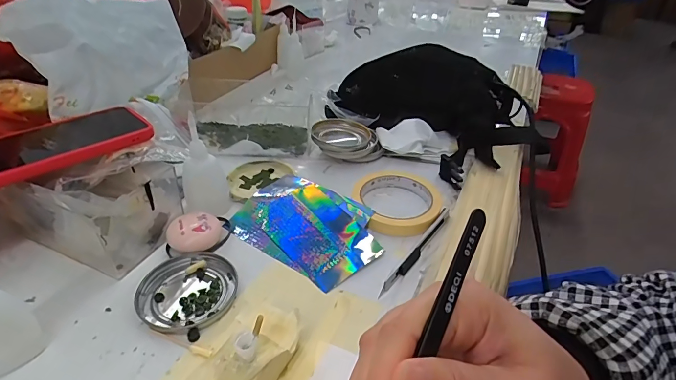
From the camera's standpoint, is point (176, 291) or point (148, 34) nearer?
point (176, 291)

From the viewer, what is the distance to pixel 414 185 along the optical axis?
1.488 feet

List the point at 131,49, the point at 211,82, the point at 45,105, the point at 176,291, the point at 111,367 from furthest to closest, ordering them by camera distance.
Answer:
1. the point at 211,82
2. the point at 131,49
3. the point at 45,105
4. the point at 176,291
5. the point at 111,367

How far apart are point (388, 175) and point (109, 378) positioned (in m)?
0.327

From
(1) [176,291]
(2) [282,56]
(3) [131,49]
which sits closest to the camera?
(1) [176,291]

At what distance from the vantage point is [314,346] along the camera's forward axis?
0.291 metres

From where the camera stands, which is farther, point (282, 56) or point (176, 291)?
point (282, 56)

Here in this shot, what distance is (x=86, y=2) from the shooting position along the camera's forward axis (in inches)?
16.69

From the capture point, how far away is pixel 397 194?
1.506 feet

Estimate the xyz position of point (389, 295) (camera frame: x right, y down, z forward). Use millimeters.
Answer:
(45, 91, 331)

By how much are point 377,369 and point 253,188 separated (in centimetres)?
33.1

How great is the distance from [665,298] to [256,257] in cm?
33.6

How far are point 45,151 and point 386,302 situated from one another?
0.395 metres

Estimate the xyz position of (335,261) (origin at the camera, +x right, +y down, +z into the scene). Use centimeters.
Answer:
(-0.2, 6.6, 35.6)

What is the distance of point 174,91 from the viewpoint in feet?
1.696

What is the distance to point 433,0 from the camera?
1.828m

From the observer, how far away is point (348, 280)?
34.0 centimetres

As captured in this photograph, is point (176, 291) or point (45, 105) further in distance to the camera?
point (45, 105)

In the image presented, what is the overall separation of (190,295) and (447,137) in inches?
16.12

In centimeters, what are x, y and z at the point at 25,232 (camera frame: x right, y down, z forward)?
(-30.1, 4.1, 36.9)

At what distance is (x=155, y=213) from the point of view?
1.188 ft

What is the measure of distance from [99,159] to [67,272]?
109 millimetres

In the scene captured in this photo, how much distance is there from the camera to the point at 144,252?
0.358 metres
